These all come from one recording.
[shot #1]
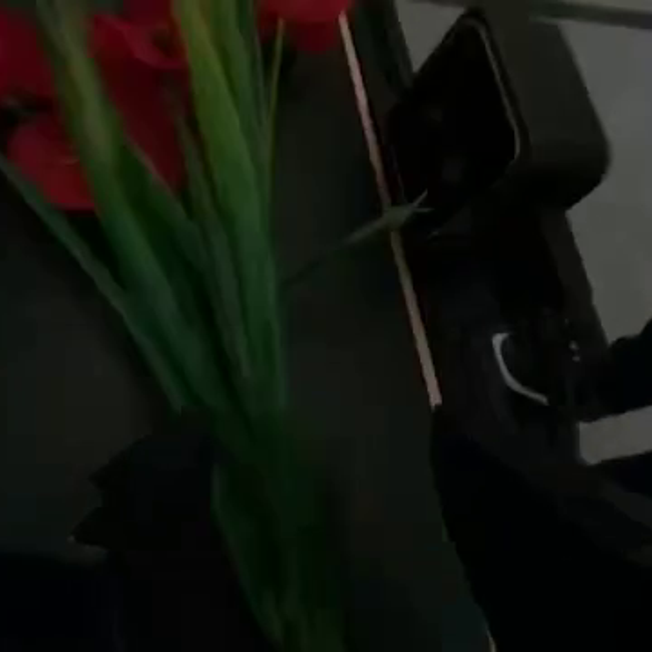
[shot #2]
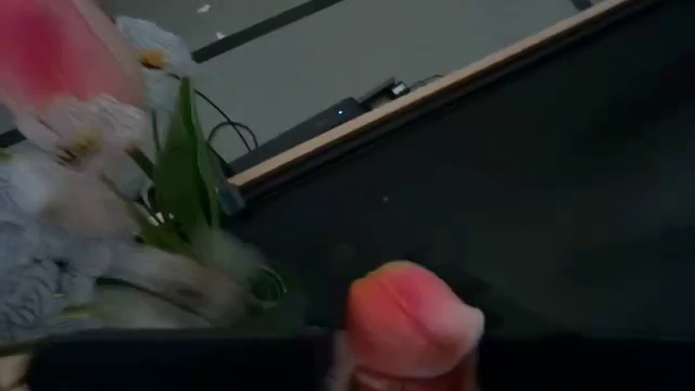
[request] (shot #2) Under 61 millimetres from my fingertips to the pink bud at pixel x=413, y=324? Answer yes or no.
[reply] Yes.
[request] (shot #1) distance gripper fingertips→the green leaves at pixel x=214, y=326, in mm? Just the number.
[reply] 35
